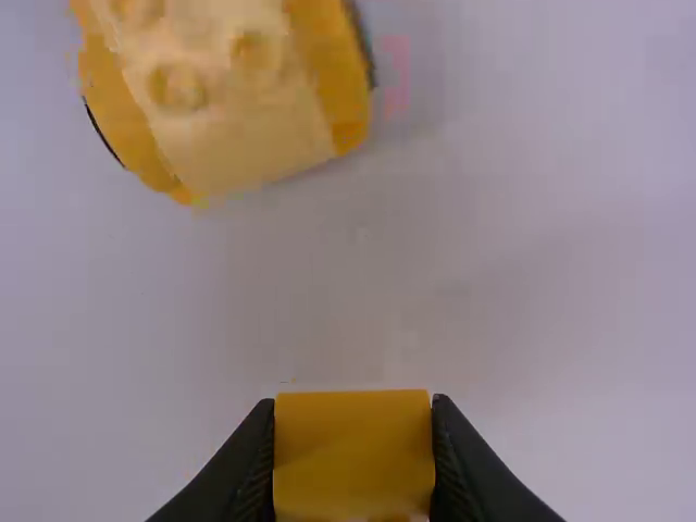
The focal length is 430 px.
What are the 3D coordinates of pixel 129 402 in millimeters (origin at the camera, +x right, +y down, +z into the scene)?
(-75, 47, 145)

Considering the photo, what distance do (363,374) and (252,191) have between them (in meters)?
0.073

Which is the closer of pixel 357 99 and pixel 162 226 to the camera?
pixel 357 99

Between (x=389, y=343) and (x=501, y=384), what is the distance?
4.7 cm

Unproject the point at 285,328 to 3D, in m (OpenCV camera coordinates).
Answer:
(-0.021, 0.021, 0.141)

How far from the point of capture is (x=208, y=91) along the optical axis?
0.260 feet

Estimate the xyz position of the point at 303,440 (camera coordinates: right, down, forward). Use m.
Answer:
(-0.009, 0.033, 0.081)

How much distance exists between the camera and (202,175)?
90mm

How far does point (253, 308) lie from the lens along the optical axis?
0.451ft

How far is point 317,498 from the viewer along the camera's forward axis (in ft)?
0.257

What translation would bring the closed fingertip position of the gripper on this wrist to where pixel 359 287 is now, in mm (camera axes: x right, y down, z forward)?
(3, -28, 44)

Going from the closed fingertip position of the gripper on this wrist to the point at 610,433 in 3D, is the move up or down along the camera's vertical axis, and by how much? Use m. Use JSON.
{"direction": "down", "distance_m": 0.033}

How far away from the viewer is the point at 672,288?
0.150m

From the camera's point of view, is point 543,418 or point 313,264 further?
point 543,418

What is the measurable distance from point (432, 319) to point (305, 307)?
0.142 ft

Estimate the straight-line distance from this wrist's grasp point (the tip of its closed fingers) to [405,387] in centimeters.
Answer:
6.3

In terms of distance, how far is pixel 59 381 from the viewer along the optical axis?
140mm

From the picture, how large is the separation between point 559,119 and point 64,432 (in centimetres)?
19.2

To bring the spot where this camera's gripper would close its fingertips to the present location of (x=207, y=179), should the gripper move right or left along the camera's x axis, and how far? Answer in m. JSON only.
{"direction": "left", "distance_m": 0.031}

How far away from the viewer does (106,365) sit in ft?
0.457

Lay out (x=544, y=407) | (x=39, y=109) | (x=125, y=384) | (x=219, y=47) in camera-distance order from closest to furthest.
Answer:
(x=219, y=47)
(x=39, y=109)
(x=125, y=384)
(x=544, y=407)

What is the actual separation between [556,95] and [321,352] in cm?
10.8

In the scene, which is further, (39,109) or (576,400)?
(576,400)

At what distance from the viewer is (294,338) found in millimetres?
143

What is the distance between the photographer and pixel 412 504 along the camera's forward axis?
0.079m

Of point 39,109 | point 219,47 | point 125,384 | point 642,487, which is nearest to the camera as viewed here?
point 219,47

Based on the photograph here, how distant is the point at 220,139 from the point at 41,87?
0.065 metres
